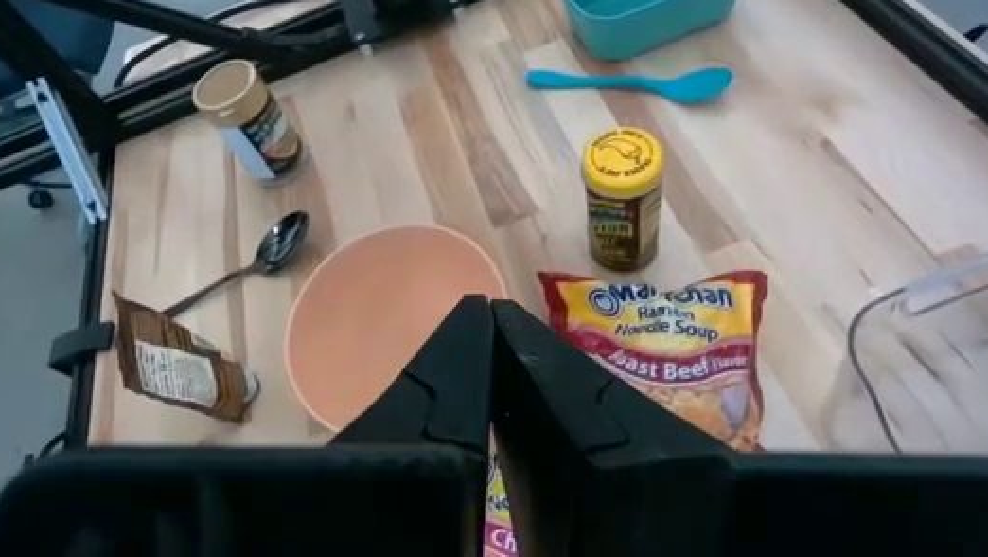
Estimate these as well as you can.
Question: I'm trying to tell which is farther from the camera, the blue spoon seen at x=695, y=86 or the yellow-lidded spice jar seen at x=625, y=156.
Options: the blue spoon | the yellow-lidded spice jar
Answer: the blue spoon

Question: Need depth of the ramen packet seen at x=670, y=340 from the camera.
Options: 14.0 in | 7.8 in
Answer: 14.0 in

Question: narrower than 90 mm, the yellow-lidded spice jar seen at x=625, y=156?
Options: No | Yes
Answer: Yes

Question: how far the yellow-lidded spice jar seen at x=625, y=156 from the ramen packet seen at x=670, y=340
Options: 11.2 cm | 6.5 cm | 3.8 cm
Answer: 11.2 cm

